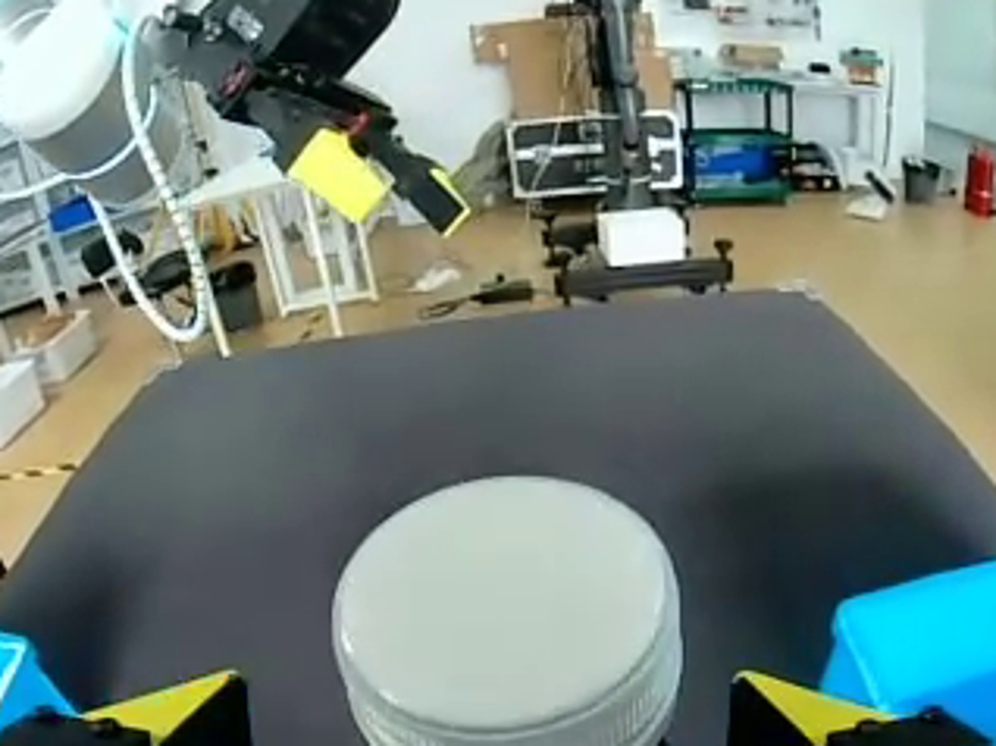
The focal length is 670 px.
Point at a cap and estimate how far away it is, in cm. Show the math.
Pixel: (508, 606)
Opposite edges: (339, 661), (677, 638)
Apparent size = sqrt((677 - 339)^2 + (661 - 638)^2) = 339 px
Physical size: about 3.8 cm
Distance = focal length * physical size / apparent size = 670 * 3.8 / 339 = 7.5 cm
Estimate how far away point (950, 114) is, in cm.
335.5
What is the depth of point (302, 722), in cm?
27.8
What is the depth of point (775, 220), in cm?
310.3
